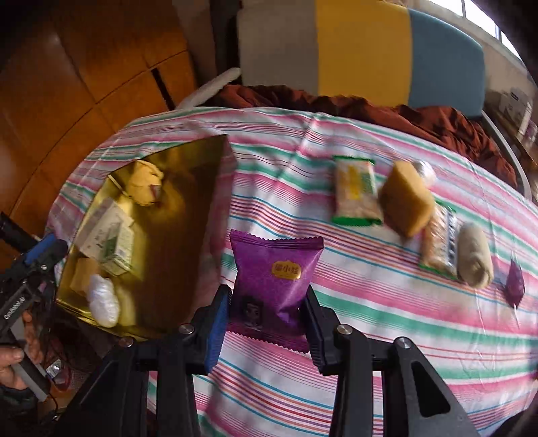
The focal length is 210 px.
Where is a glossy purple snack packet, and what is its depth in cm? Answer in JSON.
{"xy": [275, 270], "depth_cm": 10.3}
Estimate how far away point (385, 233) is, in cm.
22.4
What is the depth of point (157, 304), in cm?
23.1
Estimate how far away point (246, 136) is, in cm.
36.7
